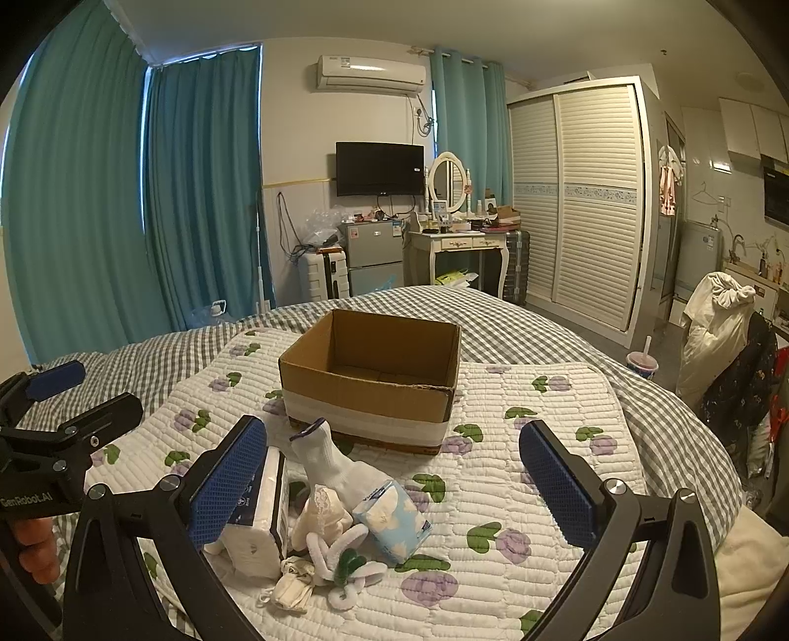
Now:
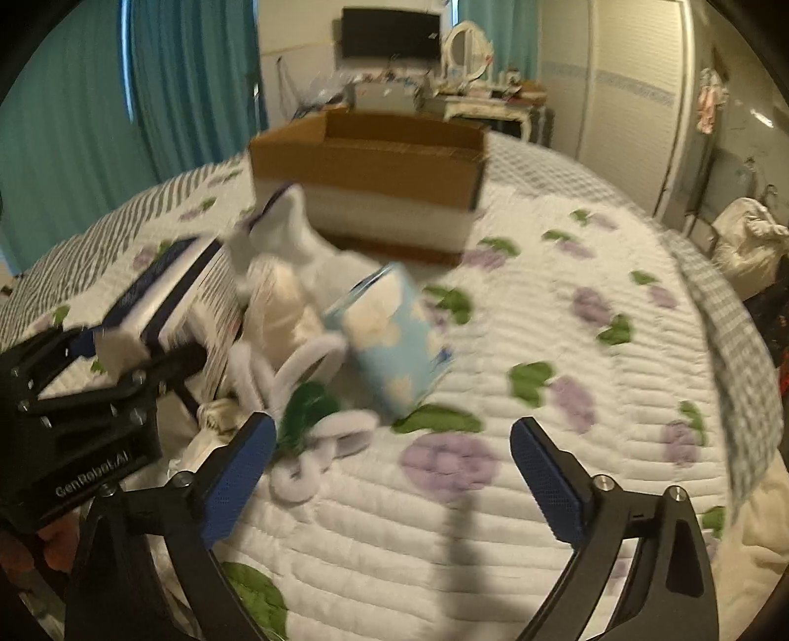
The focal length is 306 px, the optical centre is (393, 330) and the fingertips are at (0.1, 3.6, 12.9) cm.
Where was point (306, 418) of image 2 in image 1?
[348, 569]
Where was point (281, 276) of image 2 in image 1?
[332, 499]
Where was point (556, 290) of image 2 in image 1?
[511, 464]
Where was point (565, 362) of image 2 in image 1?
[511, 519]
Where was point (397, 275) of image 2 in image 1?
[394, 488]
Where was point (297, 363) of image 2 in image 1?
[341, 542]
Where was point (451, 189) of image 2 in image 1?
[430, 410]
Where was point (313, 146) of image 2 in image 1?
[330, 376]
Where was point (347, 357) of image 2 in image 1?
[368, 535]
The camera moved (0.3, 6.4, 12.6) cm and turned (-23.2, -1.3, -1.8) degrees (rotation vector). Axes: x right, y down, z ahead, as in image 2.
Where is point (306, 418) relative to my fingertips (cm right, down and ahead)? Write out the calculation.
In image 1: (348, 569)
Lens distortion: too large to triangulate
Depth ≈ 13.3 cm
Right of the camera ≈ -4.0 cm
Down from the camera ≈ 4.1 cm
From the fingertips = (right, down, depth) − fingertips = (-4.0, 4.1, 13.3) − (0.1, 3.6, 12.9) = (-4.1, 0.5, 0.4) cm
Would the fingertips close on that exact spot? maybe
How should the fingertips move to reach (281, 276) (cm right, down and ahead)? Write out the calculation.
In image 1: (332, 499)
Lens distortion: too large to triangulate
Depth ≈ 13.6 cm
Right of the camera ≈ -5.3 cm
Down from the camera ≈ -2.6 cm
From the fingertips = (right, down, depth) − fingertips = (-5.3, -2.6, 13.6) − (0.1, 3.6, 12.9) = (-5.4, -6.2, 0.7) cm
Would the fingertips close on that exact spot? no
